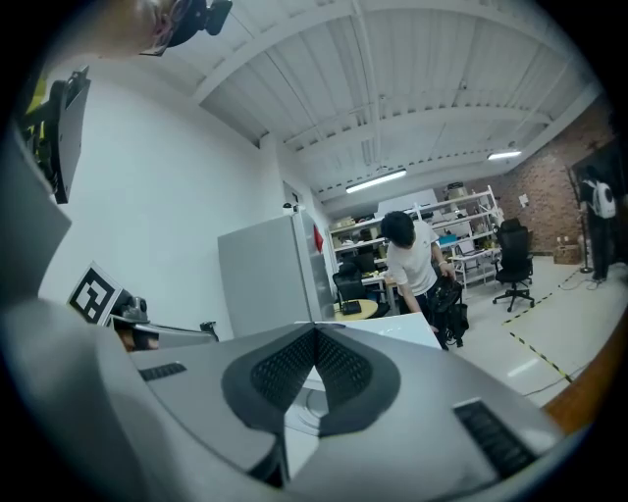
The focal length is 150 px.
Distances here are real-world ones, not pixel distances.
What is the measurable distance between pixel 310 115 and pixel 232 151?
3.452 feet

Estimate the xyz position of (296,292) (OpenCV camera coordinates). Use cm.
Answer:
(-8.7, 21.0, 68.5)

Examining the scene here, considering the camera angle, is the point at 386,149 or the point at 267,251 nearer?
the point at 267,251

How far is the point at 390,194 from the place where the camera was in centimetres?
336.2

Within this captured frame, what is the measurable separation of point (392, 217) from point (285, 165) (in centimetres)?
147.6

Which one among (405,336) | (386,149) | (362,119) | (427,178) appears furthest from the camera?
(427,178)

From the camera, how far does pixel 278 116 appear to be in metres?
1.379

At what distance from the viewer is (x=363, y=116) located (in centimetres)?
153.9

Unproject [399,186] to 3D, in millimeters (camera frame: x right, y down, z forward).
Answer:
(2114, -1544, 3260)

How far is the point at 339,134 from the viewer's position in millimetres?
1834

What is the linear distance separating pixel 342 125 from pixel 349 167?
3.687ft

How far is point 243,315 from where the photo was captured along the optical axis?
75.9cm

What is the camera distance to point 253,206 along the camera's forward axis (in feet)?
4.470

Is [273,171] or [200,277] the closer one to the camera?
[200,277]

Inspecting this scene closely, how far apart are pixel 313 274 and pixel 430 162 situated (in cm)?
403.9

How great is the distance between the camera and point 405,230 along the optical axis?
752 millimetres

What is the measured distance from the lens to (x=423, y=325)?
0.995 feet

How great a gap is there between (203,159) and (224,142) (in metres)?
0.378

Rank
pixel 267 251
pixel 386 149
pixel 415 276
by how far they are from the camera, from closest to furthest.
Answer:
pixel 267 251 < pixel 415 276 < pixel 386 149

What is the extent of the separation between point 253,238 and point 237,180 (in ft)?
2.736

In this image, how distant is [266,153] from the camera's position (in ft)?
5.120

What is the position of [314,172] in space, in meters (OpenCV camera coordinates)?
(-0.012, -1.519, 2.754)

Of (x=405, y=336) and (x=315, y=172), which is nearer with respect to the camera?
(x=405, y=336)
